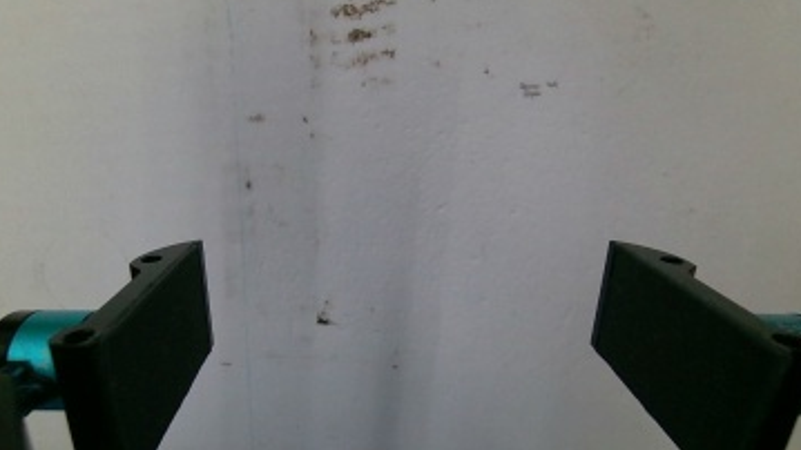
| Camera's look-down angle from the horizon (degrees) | 84 |
